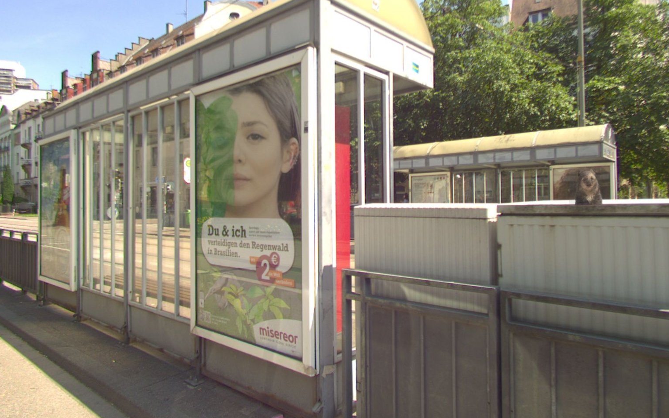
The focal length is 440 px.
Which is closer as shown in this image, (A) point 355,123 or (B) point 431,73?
(A) point 355,123

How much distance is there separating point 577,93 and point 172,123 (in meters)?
22.7

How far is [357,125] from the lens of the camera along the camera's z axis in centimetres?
279

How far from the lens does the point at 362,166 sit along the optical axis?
9.18 feet

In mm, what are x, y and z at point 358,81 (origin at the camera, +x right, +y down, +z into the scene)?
(149, -797, 2799)

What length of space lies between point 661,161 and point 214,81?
2389 centimetres

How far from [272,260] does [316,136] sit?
9.04 m

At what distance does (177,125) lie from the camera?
358cm

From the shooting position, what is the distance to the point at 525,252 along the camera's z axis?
11103 millimetres

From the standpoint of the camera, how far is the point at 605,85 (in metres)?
20.1

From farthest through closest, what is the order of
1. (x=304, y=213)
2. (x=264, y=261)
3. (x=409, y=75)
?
(x=264, y=261) → (x=409, y=75) → (x=304, y=213)

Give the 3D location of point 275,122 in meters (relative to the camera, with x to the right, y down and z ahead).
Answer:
(-0.38, -0.53, 2.74)

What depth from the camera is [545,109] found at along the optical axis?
19031mm

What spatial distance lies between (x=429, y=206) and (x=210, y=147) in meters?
1.71

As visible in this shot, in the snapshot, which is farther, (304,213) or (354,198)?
(354,198)

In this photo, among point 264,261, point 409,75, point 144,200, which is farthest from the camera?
point 264,261

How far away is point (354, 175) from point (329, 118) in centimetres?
42

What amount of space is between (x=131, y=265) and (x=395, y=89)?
951 centimetres

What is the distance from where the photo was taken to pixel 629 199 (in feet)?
5.45

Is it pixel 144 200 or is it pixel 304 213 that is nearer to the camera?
pixel 304 213

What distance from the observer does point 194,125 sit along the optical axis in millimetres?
3305

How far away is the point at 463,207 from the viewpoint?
6.88 ft

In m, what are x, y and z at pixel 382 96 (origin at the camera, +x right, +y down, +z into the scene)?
(0.32, -0.75, 2.98)
